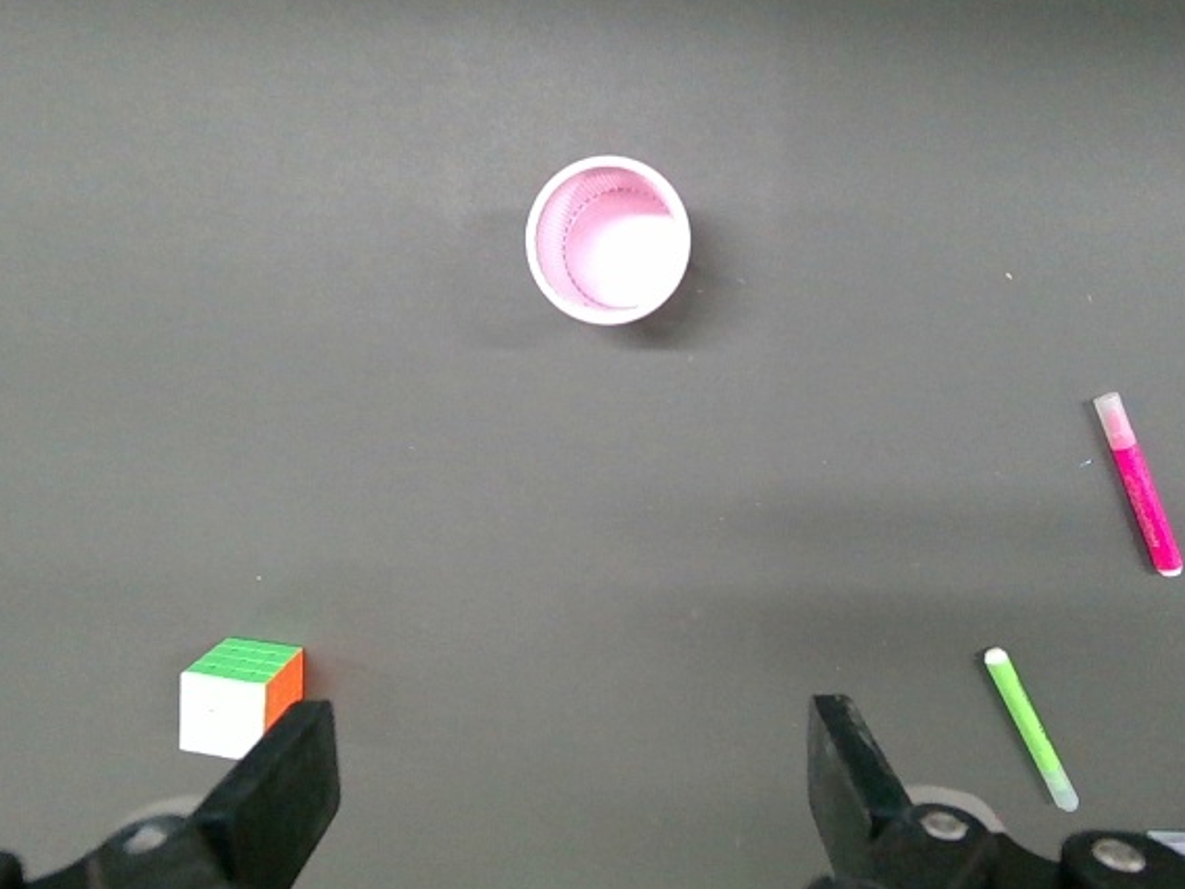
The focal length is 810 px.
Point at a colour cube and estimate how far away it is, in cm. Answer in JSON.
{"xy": [240, 698], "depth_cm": 55.4}
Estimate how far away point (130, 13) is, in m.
0.531
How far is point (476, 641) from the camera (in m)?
0.591
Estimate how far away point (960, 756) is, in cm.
57.8
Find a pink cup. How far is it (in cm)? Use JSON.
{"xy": [608, 241], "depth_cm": 51.9}
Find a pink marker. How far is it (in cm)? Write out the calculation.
Position in the image: (1135, 483)
Edges: (1105, 396), (1171, 574)
Apparent span = √((1171 - 1105)² + (574 - 396)²) = 190 px
Real span ≈ 12.9 cm
Distance from the camera = focal length · real span / apparent span = 810 · 12.9 / 190 = 55.0 cm
